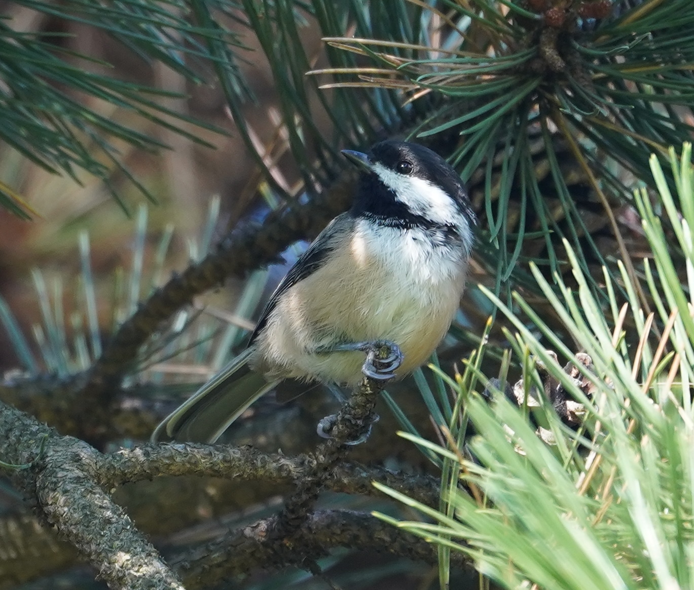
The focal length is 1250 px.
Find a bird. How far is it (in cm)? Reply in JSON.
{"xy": [355, 292], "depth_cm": 36.1}
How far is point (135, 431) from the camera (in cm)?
39.6
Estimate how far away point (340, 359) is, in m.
0.376
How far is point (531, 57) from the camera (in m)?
0.304
